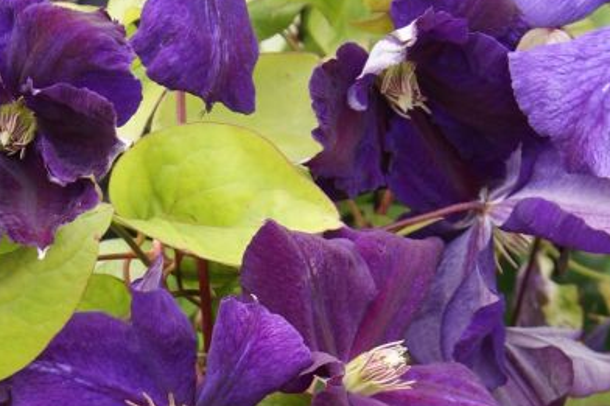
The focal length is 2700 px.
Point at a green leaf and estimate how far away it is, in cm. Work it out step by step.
Pixel: (215, 190)
Edges: (112, 179), (336, 209)
Size in the image = √((336 - 112)² + (209 - 179)²) = 226 px
Physical size ≈ 4.8 cm
Depth = focal length · physical size / size in the image = 2700 · 4.8 / 226 = 57.3 cm
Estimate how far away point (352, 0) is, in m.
0.670
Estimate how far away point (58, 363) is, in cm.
55.9
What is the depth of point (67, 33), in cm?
52.8
